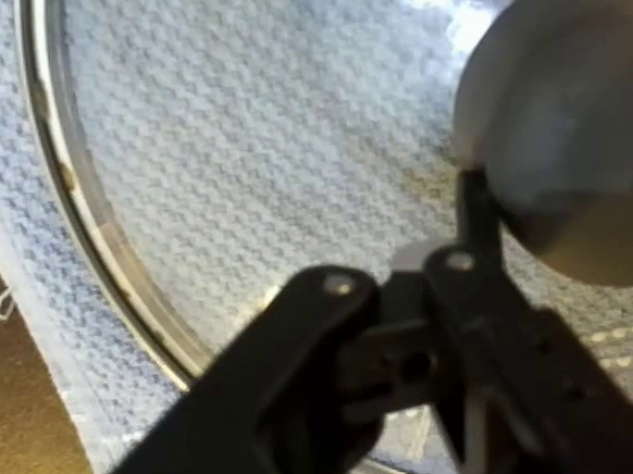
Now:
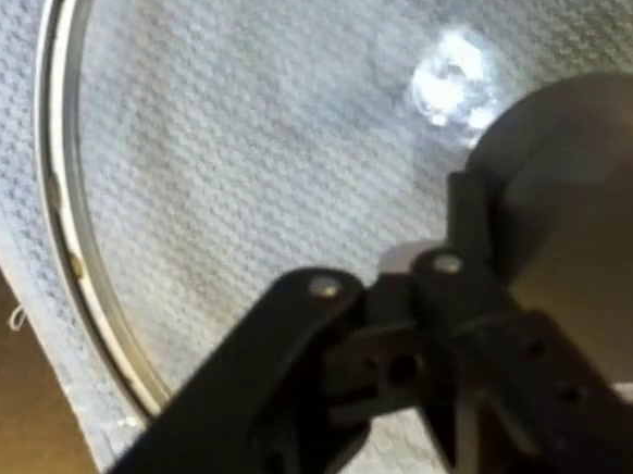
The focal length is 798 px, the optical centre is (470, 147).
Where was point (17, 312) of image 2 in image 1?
[4, 299]
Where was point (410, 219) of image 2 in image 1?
hidden
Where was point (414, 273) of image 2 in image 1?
on the gripper
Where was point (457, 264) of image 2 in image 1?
on the gripper
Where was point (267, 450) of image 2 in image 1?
on the gripper
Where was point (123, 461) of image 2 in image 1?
on the gripper
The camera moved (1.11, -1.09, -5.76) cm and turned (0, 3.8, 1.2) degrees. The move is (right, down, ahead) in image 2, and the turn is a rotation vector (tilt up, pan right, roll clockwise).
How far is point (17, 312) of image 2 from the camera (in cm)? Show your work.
Match in image 1: (4, 299)
Lens distortion: small
Corrected for the turn = (4, 299) rotated by (0, -3.8, -1.2) degrees = (-66, 316)
Disparity in x = -66 − 17 = -83 px
Pixels from centre = -66 − 470 = -536 px
Depth = (focal length × move right − pixels from centre × move ahead) / disparity = (798 × 1.11 − (-536) × (-5.76)) / (-83) = (885.78 − 3087.36) / (-83) = -2201.58 / (-83) = 26.5 cm
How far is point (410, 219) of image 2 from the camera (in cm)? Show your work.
Match in image 1: hidden, so can't triangulate
Depth ≈ 25.9 cm
